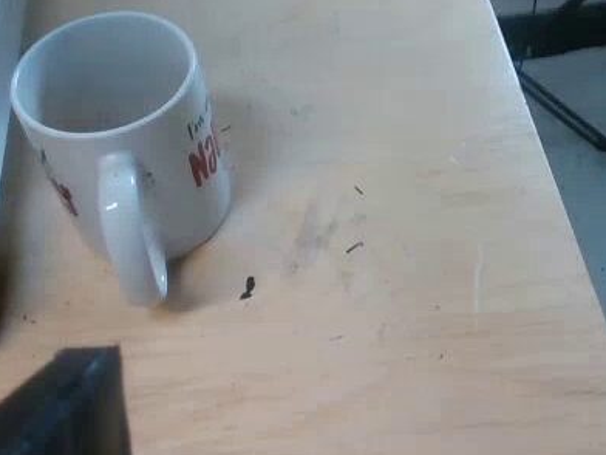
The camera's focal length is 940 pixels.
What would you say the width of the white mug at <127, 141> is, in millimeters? Roughly 78mm.
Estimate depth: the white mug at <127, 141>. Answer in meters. Roughly 0.403m.
